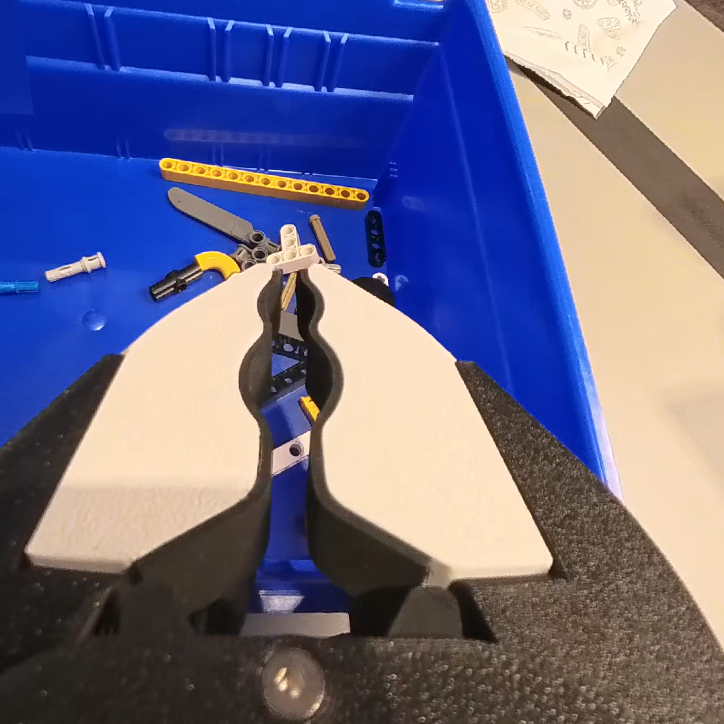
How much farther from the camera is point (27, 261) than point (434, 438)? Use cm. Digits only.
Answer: 13.2
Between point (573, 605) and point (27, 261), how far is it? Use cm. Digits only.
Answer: 23.6
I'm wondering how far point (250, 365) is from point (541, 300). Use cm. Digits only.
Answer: 9.2
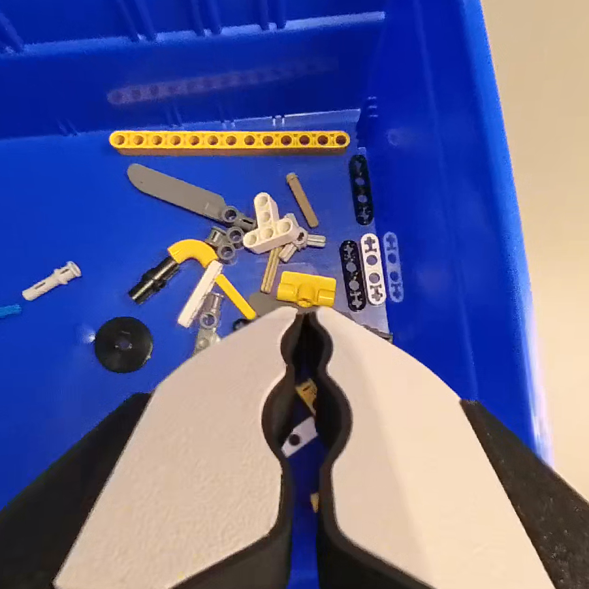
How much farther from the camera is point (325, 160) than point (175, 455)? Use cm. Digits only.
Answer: 16.3
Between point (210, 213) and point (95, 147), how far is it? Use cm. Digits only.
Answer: 6.1
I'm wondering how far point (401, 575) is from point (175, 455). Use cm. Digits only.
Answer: 3.8
